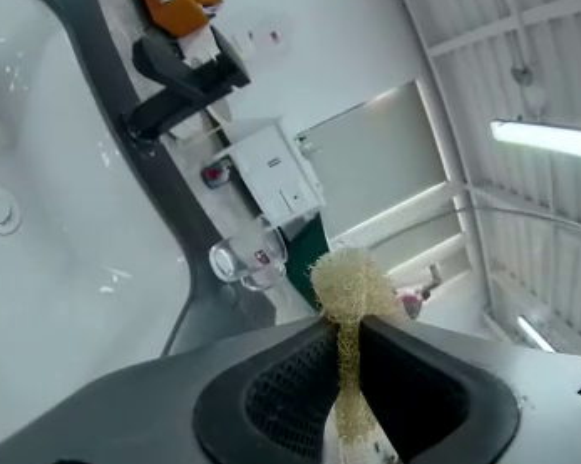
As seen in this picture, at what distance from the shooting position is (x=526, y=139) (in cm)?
137.3

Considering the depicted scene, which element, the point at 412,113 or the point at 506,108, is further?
the point at 412,113

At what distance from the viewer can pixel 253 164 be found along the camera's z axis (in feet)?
8.230

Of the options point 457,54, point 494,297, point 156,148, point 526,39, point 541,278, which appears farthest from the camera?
point 494,297

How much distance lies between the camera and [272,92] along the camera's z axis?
2654 mm

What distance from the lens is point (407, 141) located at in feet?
9.678

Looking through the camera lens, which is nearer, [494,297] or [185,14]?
[185,14]

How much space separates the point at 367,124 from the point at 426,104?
0.857 metres

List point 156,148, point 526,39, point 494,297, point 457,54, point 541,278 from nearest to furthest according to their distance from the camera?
1. point 156,148
2. point 526,39
3. point 457,54
4. point 541,278
5. point 494,297

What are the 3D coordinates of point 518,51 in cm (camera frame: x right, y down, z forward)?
(182.5, -146.5, 122.1)

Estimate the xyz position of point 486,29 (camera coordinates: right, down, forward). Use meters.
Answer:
(1.548, -1.651, 1.271)

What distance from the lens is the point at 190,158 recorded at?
2.068 m

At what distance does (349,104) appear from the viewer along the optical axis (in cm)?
272.6

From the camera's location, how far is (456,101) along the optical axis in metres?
2.397

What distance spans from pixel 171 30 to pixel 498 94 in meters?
3.435

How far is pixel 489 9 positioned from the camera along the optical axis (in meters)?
1.213

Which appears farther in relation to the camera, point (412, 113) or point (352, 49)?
point (412, 113)

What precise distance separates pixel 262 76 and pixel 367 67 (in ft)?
4.109

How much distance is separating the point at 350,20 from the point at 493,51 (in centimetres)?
162.7

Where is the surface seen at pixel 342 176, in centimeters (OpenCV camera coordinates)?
(66.1, -71.2, 317.4)

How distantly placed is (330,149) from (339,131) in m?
0.253

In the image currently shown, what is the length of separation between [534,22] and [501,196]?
6.893 ft

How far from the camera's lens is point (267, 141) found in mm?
2408
